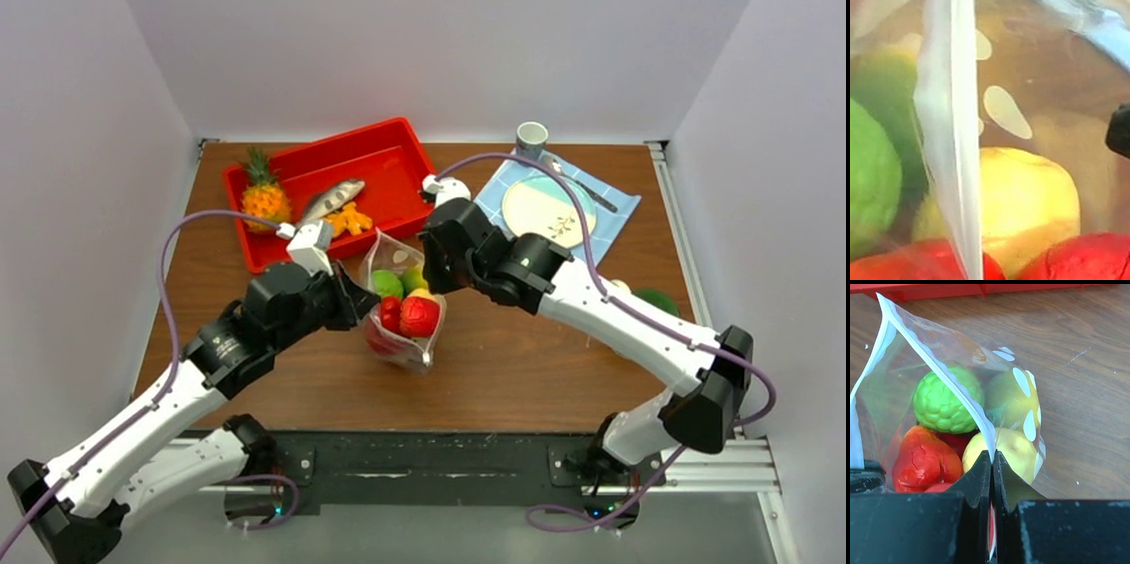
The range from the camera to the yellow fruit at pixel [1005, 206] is 21.8 centimeters.
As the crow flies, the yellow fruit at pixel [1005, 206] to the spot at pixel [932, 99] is 9.6 centimeters.
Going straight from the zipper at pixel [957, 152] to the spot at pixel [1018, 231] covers 9.7 centimeters.
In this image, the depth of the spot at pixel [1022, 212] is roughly 21.8 centimeters.
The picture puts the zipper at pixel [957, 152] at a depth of 12.3 centimeters.
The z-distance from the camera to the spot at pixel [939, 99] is 12.8 centimeters.
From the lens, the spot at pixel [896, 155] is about 21.8 centimeters away.
